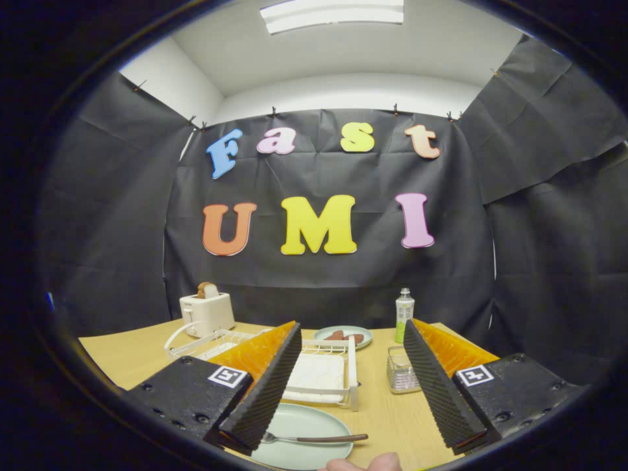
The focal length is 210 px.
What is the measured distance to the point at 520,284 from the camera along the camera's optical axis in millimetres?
561

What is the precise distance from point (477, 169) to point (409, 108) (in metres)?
0.702

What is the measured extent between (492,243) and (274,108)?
1.604 m

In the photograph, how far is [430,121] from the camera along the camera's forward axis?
1.075 m

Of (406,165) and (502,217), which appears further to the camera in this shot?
(406,165)

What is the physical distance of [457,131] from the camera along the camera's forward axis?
993 mm

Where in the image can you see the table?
[125, 356]

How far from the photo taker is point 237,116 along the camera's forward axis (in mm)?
1216

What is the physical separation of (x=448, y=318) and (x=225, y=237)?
3.933 ft

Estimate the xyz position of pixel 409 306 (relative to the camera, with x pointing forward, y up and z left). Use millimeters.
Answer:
(560, -250, -283)

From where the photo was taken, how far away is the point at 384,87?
1.191 meters

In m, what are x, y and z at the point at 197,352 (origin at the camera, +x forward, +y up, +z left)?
(0.444, -0.373, 0.363)

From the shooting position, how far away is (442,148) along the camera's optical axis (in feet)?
3.273

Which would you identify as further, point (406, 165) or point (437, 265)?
point (406, 165)

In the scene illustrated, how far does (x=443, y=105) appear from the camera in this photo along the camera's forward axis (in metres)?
1.088

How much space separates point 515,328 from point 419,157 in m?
1.176

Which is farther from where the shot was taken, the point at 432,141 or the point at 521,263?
the point at 432,141

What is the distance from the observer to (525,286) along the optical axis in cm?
52.4
